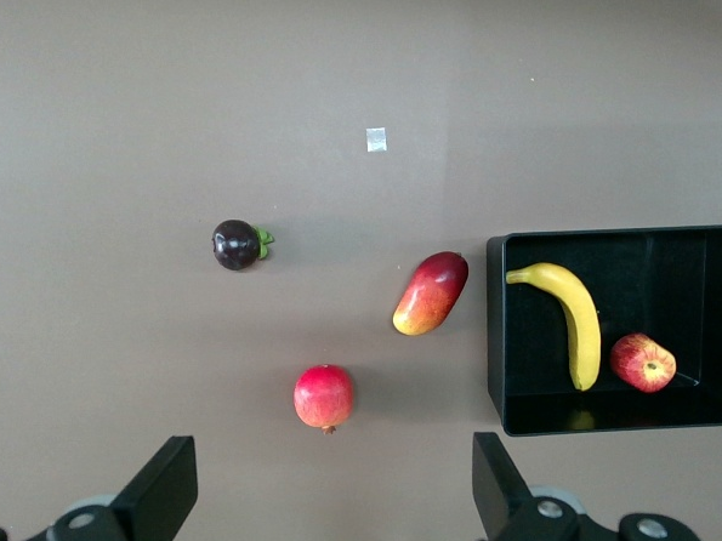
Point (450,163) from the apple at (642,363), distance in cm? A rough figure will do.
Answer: 35 cm
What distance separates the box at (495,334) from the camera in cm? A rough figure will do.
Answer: 59 cm
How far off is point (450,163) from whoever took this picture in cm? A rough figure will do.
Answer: 61 cm
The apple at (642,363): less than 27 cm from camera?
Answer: No
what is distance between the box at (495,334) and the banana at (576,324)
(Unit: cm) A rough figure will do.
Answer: 11 cm
